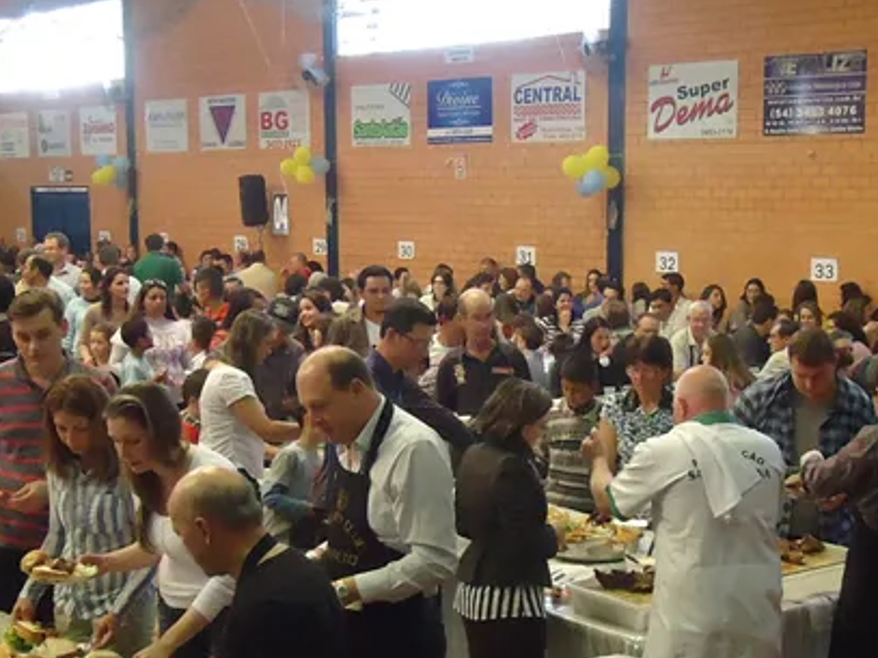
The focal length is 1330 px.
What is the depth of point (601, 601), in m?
4.332
